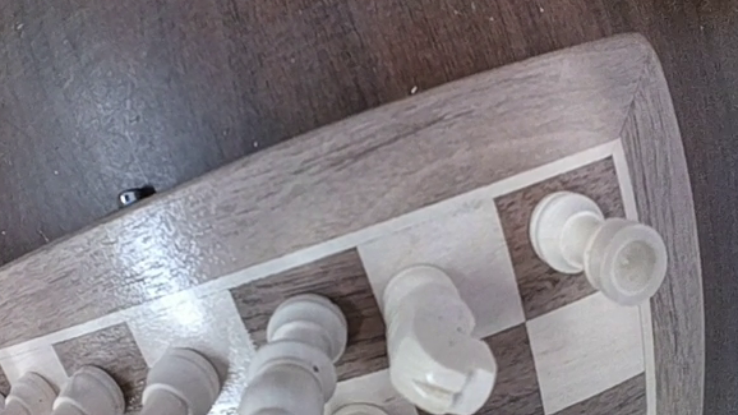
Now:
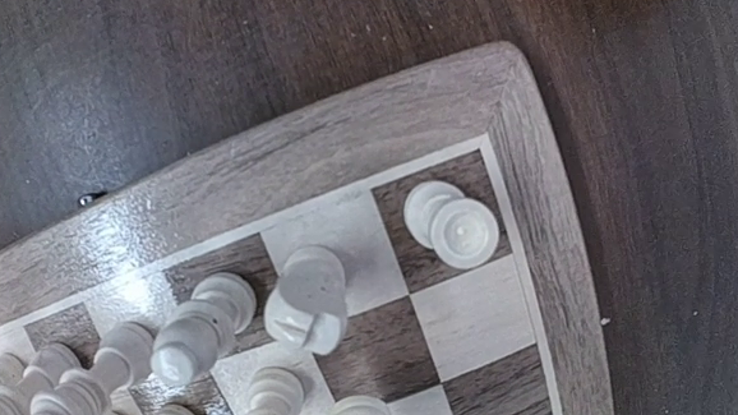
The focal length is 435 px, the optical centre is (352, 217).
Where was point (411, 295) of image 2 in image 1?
[527, 322]
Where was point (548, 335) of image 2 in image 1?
[656, 362]
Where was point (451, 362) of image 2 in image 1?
[559, 394]
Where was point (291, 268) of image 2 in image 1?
[413, 299]
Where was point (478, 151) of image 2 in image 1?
[610, 158]
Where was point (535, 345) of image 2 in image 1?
[643, 373]
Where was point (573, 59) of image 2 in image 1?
[683, 57]
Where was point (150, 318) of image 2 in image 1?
[209, 344]
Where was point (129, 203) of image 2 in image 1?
[188, 206]
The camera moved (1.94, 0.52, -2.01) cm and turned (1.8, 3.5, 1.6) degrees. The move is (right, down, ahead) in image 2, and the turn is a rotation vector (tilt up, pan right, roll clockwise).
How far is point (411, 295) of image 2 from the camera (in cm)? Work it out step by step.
Match in image 1: (527, 322)
Lens distortion: too large to triangulate
Estimated depth ≈ 11.4 cm
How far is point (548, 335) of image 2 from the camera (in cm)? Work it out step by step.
Match in image 1: (656, 362)
Lens distortion: too large to triangulate
Estimated depth ≈ 11.6 cm
